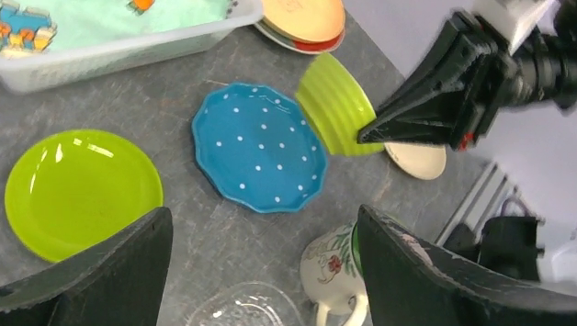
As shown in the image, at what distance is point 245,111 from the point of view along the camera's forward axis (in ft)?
1.834

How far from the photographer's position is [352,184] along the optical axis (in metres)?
0.612

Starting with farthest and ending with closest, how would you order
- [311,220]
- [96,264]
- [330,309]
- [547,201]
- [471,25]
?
[547,201]
[311,220]
[330,309]
[471,25]
[96,264]

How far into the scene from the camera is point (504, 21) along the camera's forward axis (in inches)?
11.40

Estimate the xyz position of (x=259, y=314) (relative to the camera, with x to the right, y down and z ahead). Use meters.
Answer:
(-0.034, 0.174, 0.454)

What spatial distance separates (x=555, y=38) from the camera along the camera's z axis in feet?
1.057

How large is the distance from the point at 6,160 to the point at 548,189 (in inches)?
34.96

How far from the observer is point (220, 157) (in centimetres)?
50.5

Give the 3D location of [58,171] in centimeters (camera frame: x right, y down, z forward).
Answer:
(-24.3, 0.9, 40.4)

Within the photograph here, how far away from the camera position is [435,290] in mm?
80

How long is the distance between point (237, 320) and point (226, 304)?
0.86 inches

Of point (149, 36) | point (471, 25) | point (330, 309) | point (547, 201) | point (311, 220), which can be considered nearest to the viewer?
point (471, 25)

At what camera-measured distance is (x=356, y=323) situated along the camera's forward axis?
0.405m

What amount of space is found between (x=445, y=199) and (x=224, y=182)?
412 mm

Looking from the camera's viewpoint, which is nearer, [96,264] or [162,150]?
[96,264]

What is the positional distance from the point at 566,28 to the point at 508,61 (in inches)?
2.62

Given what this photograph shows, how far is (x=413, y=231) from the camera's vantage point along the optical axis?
2.077 feet

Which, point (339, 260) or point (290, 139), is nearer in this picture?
point (339, 260)

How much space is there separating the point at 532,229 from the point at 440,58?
1.026 feet

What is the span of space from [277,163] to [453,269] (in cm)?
46.4

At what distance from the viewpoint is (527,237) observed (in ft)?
1.677

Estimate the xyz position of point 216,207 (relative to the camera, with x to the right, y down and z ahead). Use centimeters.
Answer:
(-8.9, 5.4, 48.5)
